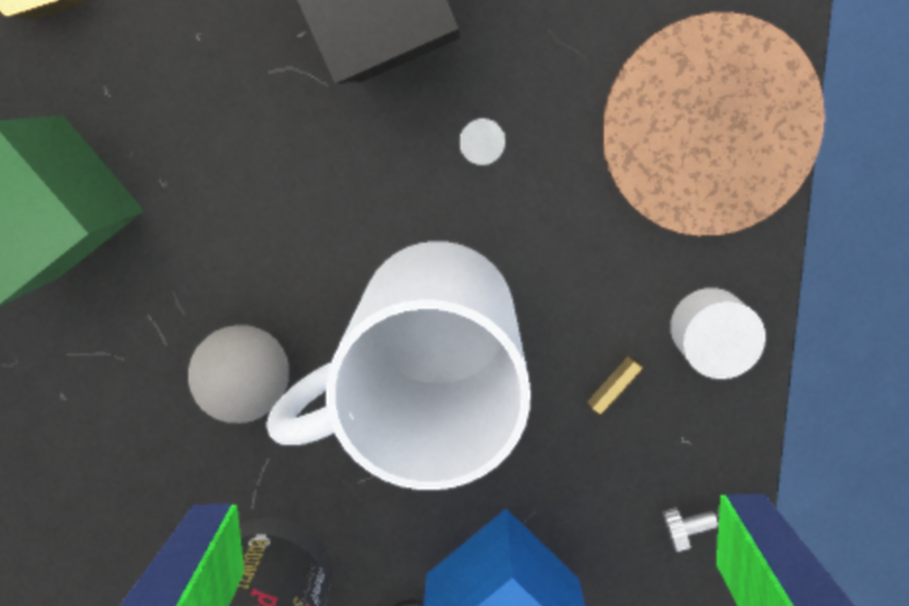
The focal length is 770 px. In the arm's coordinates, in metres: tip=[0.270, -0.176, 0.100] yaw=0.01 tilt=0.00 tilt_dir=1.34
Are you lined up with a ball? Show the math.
Ball: at (237, 373)
Spot straight below the gripper: (472, 290)
Gap right in the picture: about -0.098 m
Gap up in the picture: about -0.023 m
Picture right, in the arm's axes = (cos(yaw), sin(yaw)) = (cos(0.01), sin(0.01)) = (1.000, 0.010)
Picture up, in the arm's axes = (-sin(yaw), cos(yaw)) = (-0.010, 1.000)
Move = gap right * picture right + gap up * picture up = -0.098 * (1.000, 0.010) + (-0.023) * (-0.010, 1.000) = (-0.098, -0.024) m
Target = tip + move = (0.270, -0.176) + (-0.098, -0.024) = (0.172, -0.200) m
Distance to move = sqrt((-0.098)^2 + (-0.024)^2) = 0.101 m
Lined up (within 0.02 m)? 0.101 >= 0.02, so no
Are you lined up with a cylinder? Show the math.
Cylinder: at (717, 333)
Spot straight below the gripper: (472, 290)
Gap right in the picture: about 0.105 m
Gap up in the picture: about -0.016 m
Picture right, in the arm's axes = (cos(yaw), sin(yaw)) = (cos(0.01), sin(0.01)) = (1.000, 0.010)
Picture up, in the arm's axes = (-sin(yaw), cos(yaw)) = (-0.010, 1.000)
Move = gap right * picture right + gap up * picture up = 0.105 * (1.000, 0.010) + (-0.016) * (-0.010, 1.000) = (0.105, -0.015) m
Target = tip + move = (0.270, -0.176) + (0.105, -0.015) = (0.375, -0.191) m
Distance to move = sqrt(0.105^2 + (-0.015)^2) = 0.106 m
Lined up (within 0.02 m)? 0.106 >= 0.02, so no
